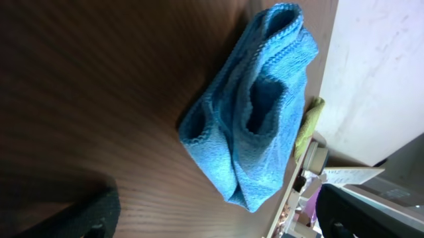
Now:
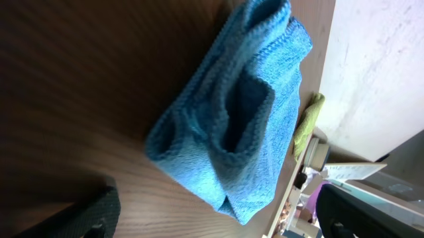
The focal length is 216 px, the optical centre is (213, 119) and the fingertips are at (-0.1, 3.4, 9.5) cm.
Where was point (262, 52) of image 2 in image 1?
[276, 55]
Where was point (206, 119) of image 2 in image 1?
[226, 113]
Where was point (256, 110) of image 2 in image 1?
[273, 103]
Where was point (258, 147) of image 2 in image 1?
[275, 133]
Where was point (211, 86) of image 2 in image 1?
[237, 83]
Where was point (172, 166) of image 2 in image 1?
[202, 149]
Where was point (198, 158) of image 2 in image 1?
[221, 145]
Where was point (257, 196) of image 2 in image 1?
[270, 180]
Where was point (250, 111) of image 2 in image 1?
[266, 105]
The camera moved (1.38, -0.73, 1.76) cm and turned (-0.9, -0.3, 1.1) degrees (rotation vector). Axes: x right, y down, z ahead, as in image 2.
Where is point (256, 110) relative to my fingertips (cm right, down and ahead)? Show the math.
Match in image 1: (273, 103)
Lens distortion: small
Without the rotation = (273, 103) rotated by (0.9, 0.3, -1.1) degrees = (274, 98)
Shift in x = 274 − 256 = 18 px
Pixels from centre = 274 − 213 = 61 px
Depth = (focal length × move right − pixels from centre × move ahead) ÷ shift = (216 × 1.38 − 61 × 1.76) ÷ 18 = (298.08 − 107.36) ÷ 18 = 190.72 ÷ 18 = 10.6 cm
Right of the camera = (x − centre x) × depth ÷ focal length = (256 − 213) × 10.6 ÷ 216 = 2.1 cm
Down from the camera = (y − centre y) × depth ÷ focal length = (110 − 119) × 10.6 ÷ 216 = -0.4 cm
From the fingertips = (right, down, depth) − fingertips = (2.1, -0.4, 10.6) − (-0.1, 3.4, 9.5) = (2.2, -3.8, 1.1) cm
Between the fingers? no
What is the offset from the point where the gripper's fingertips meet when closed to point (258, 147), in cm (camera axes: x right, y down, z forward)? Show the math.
Match in image 1: (275, 133)
Lens distortion: small
Without the rotation = (275, 133) rotated by (0.9, 0.3, -1.1) degrees = (276, 128)
Shift in y = 128 − 147 = -19 px
Pixels from centre = 128 − 119 = 9 px
Depth = (focal length × move down − pixels from centre × move ahead) ÷ shift = (216 × (-0.73) − 9 × 1.76) ÷ (-19) = (-157.68 − 15.84) ÷ (-19) = -173.52 ÷ (-19) = 9.1 cm
Right of the camera = (x − centre x) × depth ÷ focal length = (258 − 213) × 9.1 ÷ 216 = 1.9 cm
Down from the camera = (y − centre y) × depth ÷ focal length = (147 − 119) × 9.1 ÷ 216 = 1.2 cm
From the fingertips = (right, down, depth) − fingertips = (1.9, 1.2, 9.1) − (-0.1, 3.4, 9.5) = (2.0, -2.2, -0.4) cm
Between the fingers? no
